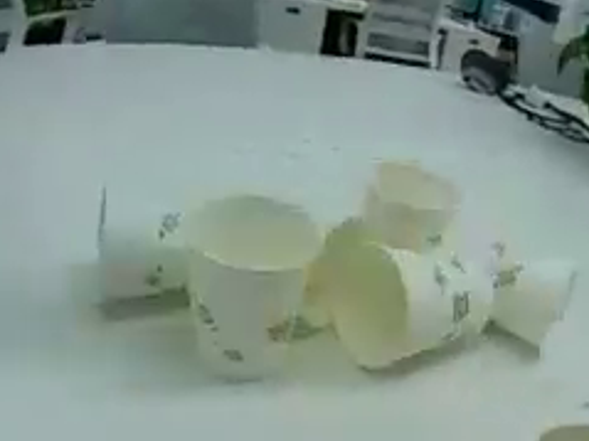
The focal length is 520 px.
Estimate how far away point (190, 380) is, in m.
0.273
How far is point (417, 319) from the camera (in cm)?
27.9
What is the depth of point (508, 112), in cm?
103.0
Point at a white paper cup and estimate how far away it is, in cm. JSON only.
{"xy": [531, 289], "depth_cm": 32.9}
